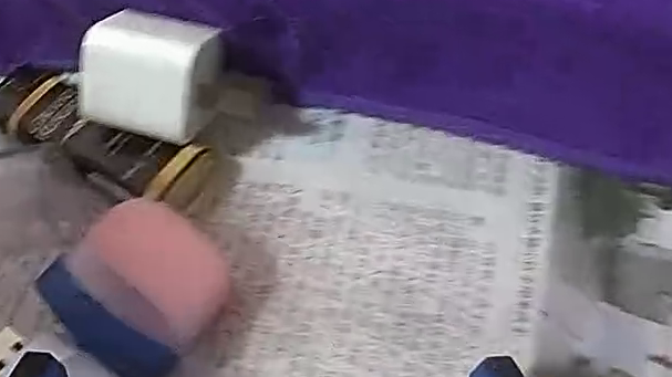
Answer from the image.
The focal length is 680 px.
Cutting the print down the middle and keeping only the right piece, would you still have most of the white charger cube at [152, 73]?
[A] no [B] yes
[A]
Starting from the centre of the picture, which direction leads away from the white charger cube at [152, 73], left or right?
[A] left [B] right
[B]
